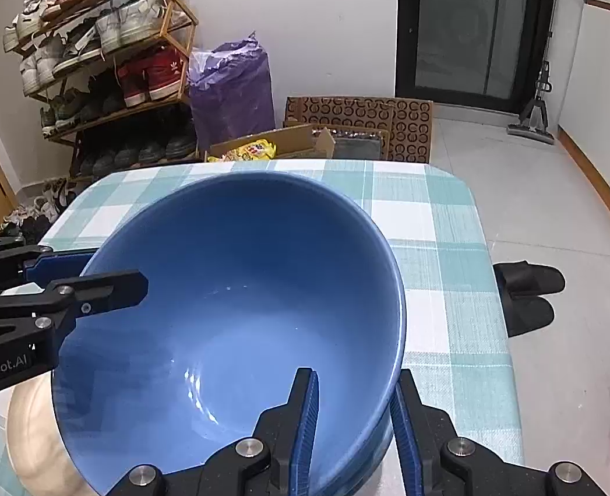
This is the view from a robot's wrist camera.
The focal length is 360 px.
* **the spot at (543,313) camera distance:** 30.4 inches.
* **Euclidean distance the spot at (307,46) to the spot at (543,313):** 42.1 inches.
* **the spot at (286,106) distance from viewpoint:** 45.7 inches.
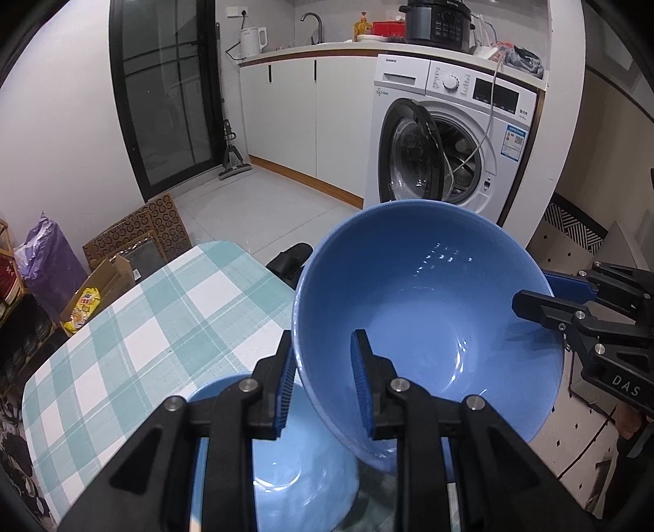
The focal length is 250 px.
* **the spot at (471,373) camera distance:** 6.0 inches.
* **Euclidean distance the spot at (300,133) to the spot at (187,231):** 34.3 inches.
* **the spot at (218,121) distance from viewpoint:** 57.5 inches.
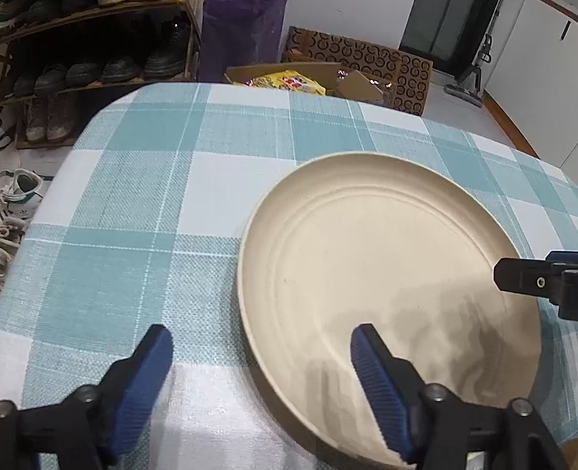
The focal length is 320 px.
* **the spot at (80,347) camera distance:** 5.0 inches.
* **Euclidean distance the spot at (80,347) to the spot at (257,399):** 3.6 inches.
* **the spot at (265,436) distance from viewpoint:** 4.9 inches.
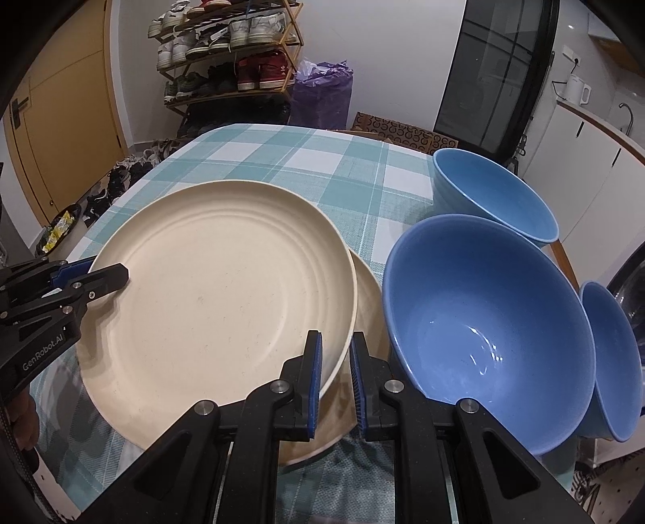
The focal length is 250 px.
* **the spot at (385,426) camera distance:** 2.5 inches.
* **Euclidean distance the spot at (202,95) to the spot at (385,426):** 48.8 inches.
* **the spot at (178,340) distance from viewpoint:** 5.2 inches.
